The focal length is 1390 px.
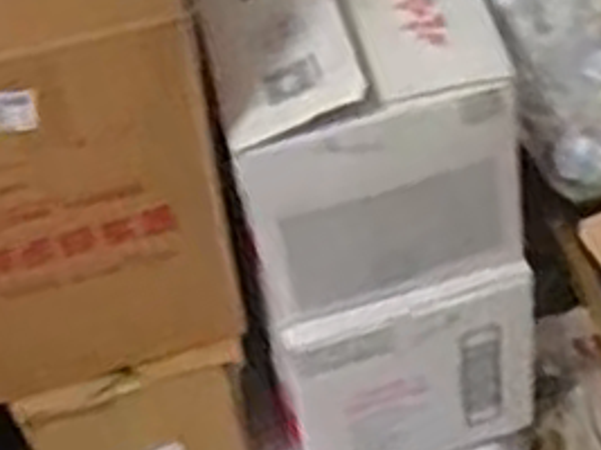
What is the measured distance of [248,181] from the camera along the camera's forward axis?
3.854 ft

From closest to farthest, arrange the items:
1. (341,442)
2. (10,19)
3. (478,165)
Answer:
(10,19) → (478,165) → (341,442)

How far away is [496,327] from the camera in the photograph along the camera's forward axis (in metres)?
1.318

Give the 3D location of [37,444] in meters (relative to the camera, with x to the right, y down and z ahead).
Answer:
(-0.237, 0.196, 1.299)

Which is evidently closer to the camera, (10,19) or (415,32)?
(10,19)

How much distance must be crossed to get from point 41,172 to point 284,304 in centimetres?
27.3

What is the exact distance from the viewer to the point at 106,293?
4.001ft

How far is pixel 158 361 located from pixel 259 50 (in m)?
0.303

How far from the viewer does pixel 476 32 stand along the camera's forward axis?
1.224 meters

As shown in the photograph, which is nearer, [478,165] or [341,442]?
[478,165]

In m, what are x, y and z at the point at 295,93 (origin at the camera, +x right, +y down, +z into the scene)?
(-0.004, -0.109, 1.150)

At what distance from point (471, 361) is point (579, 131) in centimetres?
24.4

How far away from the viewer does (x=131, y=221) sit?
117.2 cm

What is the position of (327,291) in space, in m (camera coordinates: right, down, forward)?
(0.025, 0.060, 1.277)

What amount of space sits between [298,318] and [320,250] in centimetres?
8.1

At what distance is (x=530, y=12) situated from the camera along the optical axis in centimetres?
134.4

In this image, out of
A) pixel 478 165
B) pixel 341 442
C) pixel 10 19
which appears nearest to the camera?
pixel 10 19

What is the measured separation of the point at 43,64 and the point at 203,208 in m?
0.204

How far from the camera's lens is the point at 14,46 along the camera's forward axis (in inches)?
40.39

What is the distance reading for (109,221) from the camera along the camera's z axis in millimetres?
1169

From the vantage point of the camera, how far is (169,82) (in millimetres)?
1081

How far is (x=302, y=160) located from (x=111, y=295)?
8.14 inches

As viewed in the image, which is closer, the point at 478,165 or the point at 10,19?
the point at 10,19
